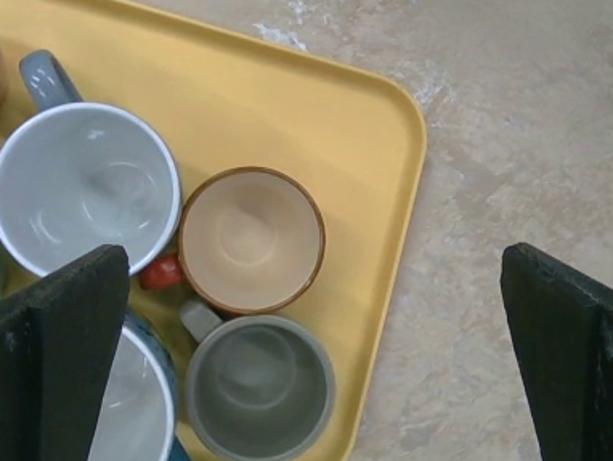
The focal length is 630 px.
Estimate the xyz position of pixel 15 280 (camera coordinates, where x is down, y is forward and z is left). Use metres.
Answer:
(0.024, 0.313, 0.143)

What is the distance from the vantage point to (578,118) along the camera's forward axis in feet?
1.17

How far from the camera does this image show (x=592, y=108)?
359 mm

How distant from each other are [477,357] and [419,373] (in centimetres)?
3.4

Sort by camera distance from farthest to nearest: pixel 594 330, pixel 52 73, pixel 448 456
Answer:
pixel 448 456 → pixel 52 73 → pixel 594 330

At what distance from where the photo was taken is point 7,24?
1.016 feet

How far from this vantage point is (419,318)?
350mm

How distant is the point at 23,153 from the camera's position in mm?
236

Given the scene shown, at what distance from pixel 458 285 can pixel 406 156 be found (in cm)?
7.7

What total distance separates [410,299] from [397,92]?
0.370 feet

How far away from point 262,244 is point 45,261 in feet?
0.38

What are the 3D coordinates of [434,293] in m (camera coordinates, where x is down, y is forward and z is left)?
(0.034, 0.350, -0.070)

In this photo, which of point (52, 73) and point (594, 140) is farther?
point (594, 140)

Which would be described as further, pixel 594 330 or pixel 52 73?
pixel 52 73

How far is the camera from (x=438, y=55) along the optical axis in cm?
34.4

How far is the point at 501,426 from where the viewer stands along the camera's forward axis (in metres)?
0.36

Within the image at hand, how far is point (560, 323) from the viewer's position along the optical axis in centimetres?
11.4

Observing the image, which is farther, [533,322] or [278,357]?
[278,357]

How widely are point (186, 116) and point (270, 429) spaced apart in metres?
0.16

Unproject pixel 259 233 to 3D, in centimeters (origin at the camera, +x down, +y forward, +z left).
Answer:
(0.1, 32.6, 2.4)

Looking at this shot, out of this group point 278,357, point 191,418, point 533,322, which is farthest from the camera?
point 278,357

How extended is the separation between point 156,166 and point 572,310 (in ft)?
0.60

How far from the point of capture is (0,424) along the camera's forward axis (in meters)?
0.09
